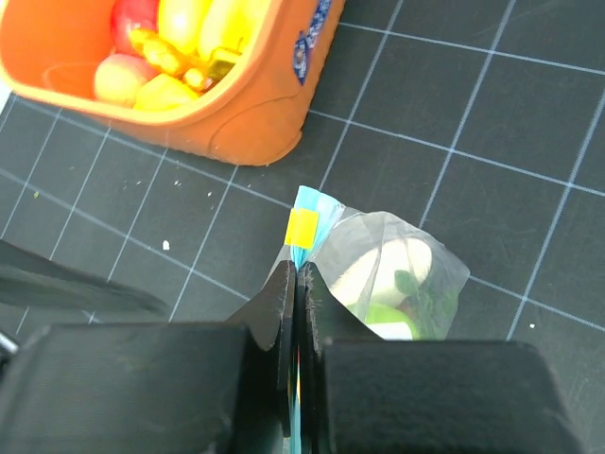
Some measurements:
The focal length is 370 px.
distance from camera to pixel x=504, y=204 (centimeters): 34
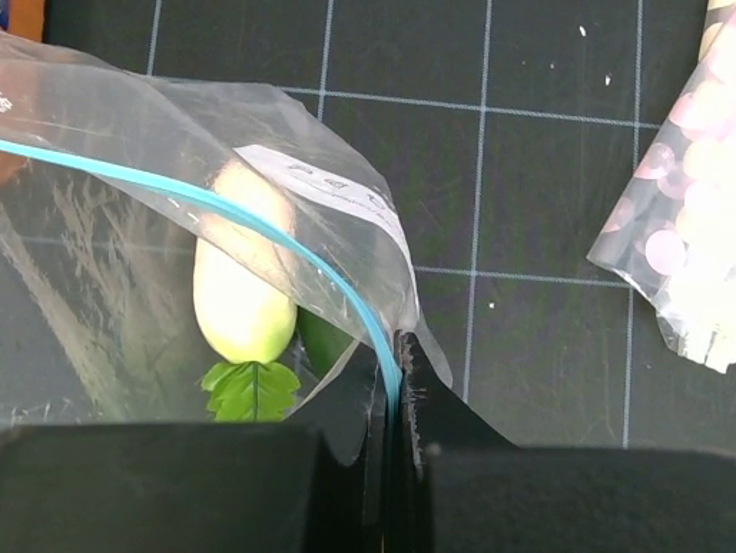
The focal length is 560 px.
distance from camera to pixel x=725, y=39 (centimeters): 34
